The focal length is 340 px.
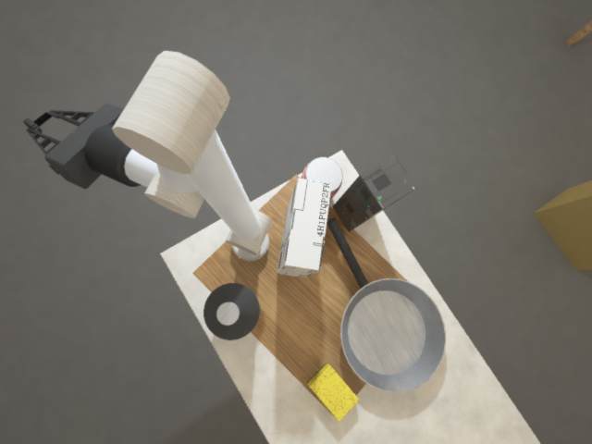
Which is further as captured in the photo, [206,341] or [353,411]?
[206,341]

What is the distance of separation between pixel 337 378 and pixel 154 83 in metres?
0.671

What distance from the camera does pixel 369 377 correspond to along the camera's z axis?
0.738 m

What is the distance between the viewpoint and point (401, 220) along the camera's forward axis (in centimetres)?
165.0

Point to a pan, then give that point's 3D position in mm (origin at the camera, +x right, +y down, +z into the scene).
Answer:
(389, 329), at (217, 249, 789)

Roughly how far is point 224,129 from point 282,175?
0.357m

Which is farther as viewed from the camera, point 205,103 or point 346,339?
point 346,339

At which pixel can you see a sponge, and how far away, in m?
(333, 391), 0.717 m

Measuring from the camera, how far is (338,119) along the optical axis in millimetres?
1724

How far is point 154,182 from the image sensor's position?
15.26 inches

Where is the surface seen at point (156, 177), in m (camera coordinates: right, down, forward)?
(-0.160, -0.052, 0.392)

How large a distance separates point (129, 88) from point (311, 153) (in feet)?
3.033

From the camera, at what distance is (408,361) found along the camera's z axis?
77.8 centimetres

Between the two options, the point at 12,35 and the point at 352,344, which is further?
the point at 12,35

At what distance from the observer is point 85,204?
1496 millimetres

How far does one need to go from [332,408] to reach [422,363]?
22.6 centimetres

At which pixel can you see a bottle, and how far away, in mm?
[231, 311], 464 mm

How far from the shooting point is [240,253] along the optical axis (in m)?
0.755

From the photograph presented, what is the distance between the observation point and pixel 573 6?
6.777 ft

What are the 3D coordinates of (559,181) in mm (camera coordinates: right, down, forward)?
(1385, -212, 1797)

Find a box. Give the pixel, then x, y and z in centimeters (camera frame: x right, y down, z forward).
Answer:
(304,228), at (1.5, 1.2, 58.8)
